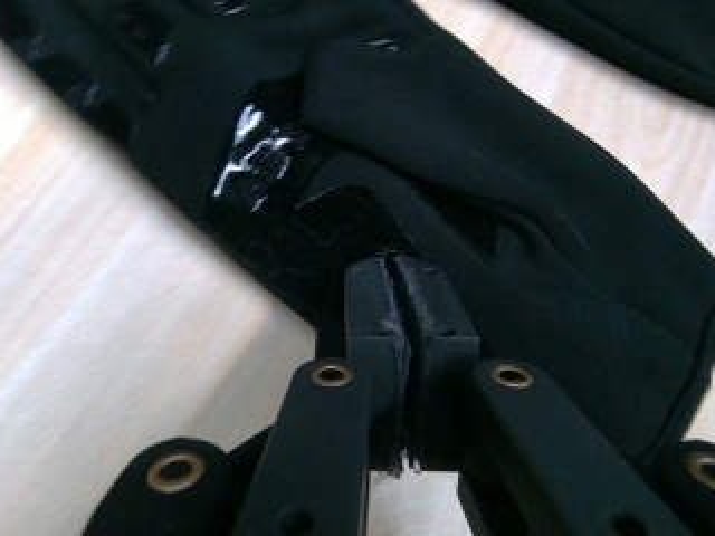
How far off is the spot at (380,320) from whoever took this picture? That's 8.1 cm.
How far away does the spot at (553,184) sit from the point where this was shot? Close to 13.6 cm.
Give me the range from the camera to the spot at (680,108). Looks like 17.1 cm.
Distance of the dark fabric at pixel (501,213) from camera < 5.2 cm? Nope.
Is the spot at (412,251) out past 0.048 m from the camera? Yep.
